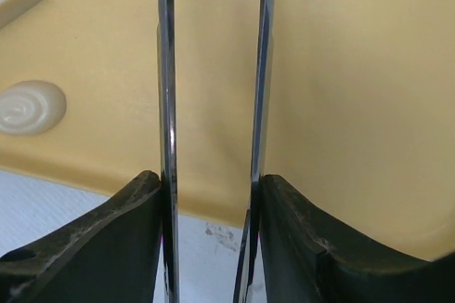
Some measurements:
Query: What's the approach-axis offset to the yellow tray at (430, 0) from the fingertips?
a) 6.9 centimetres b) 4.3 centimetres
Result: a) 6.9 centimetres
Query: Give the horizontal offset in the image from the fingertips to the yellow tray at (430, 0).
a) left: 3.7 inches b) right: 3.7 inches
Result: b) right: 3.7 inches
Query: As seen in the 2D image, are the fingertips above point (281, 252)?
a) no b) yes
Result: b) yes
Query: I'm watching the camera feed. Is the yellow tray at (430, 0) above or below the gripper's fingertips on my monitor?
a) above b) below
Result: a) above
